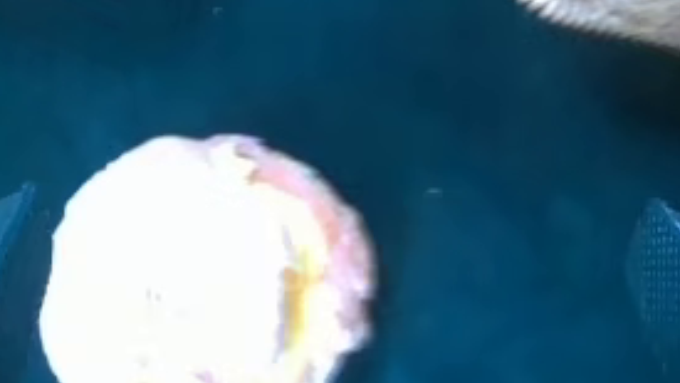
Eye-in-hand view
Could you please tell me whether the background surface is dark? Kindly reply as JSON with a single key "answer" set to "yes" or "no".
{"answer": "yes"}
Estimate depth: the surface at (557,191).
21.6 cm.
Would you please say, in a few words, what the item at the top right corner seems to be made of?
Possibly a fuzzy, fibrous material
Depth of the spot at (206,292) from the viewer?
16.5 cm.
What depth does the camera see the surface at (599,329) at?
21.6 cm.
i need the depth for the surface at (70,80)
21.4 cm.
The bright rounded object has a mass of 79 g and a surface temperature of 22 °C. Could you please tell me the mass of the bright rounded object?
The bright rounded object has a mass of 79 g.
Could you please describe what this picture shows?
A blurry, overexposed rounded object, mostly white with pink and yellow along its right side, sits on a dark blue surface, with parts of bluish gripper fingers at the left and right edges and a pale, fuzzy-looking item in the top right corner.
